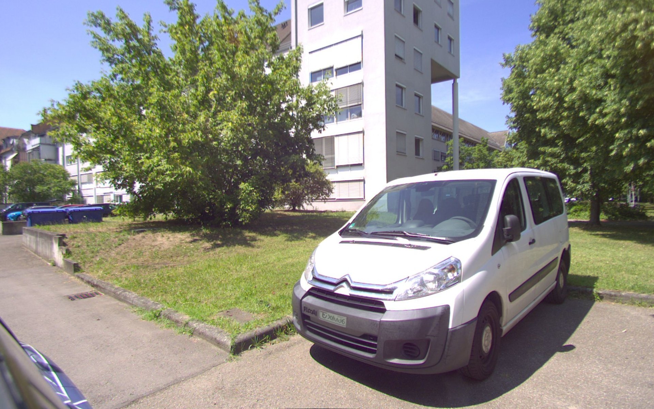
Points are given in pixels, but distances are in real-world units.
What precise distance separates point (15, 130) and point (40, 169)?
1765 inches

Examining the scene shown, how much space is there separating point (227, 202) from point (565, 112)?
11079 mm

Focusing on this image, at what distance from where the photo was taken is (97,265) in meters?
7.79

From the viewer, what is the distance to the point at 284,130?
35.8 ft

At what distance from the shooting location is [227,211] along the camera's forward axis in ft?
33.6

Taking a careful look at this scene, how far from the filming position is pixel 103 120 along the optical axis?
1091 cm

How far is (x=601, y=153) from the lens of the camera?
1218 cm

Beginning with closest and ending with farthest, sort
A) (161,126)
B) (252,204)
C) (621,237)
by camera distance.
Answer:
(161,126) → (252,204) → (621,237)

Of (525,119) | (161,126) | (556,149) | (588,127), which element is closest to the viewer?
(161,126)

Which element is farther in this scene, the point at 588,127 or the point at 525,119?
the point at 525,119

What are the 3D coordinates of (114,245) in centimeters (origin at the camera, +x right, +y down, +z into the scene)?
(-531, 105, 871)

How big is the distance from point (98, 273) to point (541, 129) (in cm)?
1777

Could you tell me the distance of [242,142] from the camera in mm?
9687

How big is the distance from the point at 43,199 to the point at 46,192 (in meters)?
2.36

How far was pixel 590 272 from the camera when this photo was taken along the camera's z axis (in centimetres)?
618

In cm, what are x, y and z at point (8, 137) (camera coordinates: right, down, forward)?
(-6851, -1405, 7424)

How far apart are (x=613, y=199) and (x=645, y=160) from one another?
6.40 metres

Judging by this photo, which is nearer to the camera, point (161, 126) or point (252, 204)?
point (161, 126)

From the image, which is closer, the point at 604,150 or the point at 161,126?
the point at 161,126

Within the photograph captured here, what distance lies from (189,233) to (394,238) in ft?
26.0

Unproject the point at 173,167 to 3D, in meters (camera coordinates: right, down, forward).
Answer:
(-3.86, -0.91, 8.86)

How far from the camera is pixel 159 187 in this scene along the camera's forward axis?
9.62 meters

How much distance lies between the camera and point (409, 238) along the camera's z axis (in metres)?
3.12
